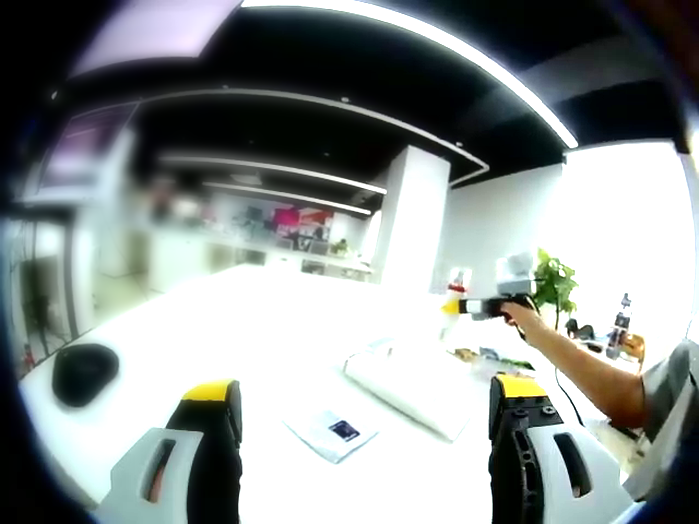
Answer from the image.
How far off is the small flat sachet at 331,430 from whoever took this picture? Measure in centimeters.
approximately 16.0 cm

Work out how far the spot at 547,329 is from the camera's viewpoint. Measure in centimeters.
approximately 26.9 cm

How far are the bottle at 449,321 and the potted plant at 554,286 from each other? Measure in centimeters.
approximately 79.5 cm

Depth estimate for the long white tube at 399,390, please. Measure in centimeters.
approximately 22.5 cm

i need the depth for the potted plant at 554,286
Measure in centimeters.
approximately 77.5 cm

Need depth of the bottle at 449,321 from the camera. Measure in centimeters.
approximately 41.0 cm

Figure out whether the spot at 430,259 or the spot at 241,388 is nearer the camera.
the spot at 241,388

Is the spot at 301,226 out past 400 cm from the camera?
yep

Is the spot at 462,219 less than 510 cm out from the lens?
yep

